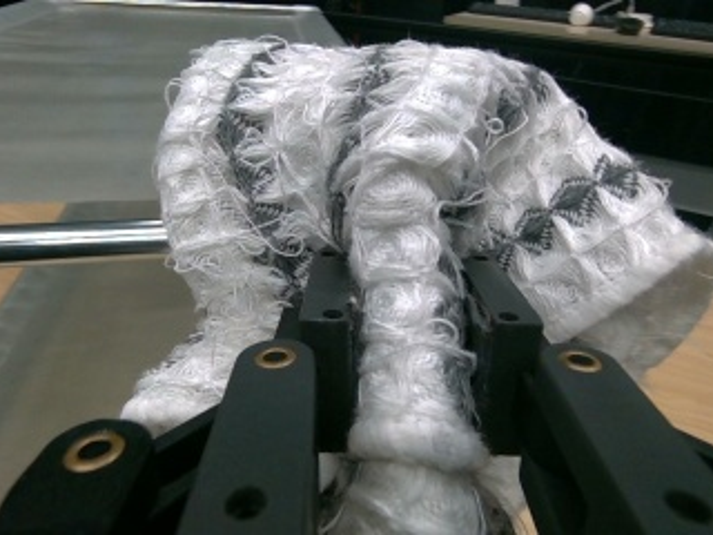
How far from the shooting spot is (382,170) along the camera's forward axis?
0.094 meters

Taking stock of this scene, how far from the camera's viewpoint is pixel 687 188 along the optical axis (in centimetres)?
148.8

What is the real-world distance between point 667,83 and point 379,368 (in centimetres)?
179.7

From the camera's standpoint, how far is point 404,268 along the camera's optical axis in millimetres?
90

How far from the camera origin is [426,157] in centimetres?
9.4

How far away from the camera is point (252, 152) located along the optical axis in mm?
113

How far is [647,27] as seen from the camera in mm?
1140

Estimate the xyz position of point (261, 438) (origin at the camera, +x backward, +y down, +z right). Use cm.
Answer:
(-5.7, 2.0, -1.1)

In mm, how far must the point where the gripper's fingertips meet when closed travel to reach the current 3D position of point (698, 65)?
1203

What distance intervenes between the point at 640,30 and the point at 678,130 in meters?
0.540

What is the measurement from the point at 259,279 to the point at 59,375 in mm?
287

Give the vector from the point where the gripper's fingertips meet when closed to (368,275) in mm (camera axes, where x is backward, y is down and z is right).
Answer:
(22, -5, -7)

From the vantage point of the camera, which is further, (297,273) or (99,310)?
(99,310)

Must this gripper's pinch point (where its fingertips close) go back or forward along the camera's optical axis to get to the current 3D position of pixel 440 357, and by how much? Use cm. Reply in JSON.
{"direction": "back", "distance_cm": 2.8}

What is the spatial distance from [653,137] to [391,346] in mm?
1833

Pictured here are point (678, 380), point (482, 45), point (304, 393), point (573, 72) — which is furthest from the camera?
point (573, 72)

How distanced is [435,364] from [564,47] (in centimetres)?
124.0

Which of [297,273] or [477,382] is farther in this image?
[297,273]

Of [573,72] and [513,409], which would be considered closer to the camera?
[513,409]

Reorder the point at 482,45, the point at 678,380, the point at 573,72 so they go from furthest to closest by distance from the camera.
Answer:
the point at 573,72 → the point at 482,45 → the point at 678,380

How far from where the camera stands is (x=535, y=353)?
77mm

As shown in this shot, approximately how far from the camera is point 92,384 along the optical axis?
1.047 ft

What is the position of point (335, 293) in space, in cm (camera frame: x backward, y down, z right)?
(-8.6, 0.5, -0.4)

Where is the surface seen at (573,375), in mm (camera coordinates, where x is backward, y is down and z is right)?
(-68, 15, 31)

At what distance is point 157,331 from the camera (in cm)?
36.5

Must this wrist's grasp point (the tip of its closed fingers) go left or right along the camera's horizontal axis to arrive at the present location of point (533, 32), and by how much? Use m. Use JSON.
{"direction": "right", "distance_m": 0.408}

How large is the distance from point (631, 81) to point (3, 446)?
1.806m
